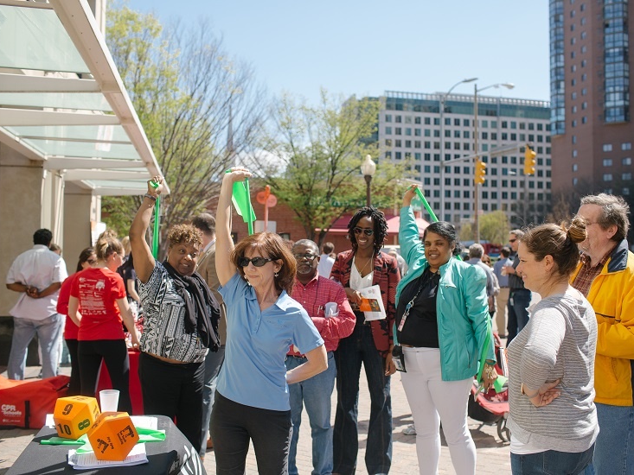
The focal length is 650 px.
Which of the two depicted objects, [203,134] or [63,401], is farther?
[203,134]

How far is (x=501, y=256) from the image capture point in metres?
14.6

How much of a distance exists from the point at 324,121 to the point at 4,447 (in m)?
28.7

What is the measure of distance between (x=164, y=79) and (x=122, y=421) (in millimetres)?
19098

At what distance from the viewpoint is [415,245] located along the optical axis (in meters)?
5.13

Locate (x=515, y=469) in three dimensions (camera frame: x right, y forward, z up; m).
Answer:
(0.91, 2.95, -1.06)

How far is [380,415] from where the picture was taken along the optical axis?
198 inches

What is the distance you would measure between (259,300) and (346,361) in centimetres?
177

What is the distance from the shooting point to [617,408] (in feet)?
11.0

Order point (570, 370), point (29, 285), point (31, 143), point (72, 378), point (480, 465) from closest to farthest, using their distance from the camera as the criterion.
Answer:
1. point (570, 370)
2. point (480, 465)
3. point (72, 378)
4. point (29, 285)
5. point (31, 143)

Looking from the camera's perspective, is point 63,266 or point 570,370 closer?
point 570,370

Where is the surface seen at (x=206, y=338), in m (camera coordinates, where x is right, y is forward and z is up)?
(-0.80, 4.72, -0.74)

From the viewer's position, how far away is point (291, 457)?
4.75m

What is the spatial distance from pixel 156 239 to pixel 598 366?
11.3 ft

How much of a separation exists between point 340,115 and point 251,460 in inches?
1146

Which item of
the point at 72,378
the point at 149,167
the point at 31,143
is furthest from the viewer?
the point at 149,167

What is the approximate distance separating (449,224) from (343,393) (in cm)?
158

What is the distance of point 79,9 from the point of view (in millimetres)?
5101

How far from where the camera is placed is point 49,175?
38.2ft

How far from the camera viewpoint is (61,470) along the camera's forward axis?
9.79 feet

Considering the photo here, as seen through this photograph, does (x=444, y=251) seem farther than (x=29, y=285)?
No

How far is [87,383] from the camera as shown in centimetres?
613

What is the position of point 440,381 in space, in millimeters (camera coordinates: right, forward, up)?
(857, 4472, -998)
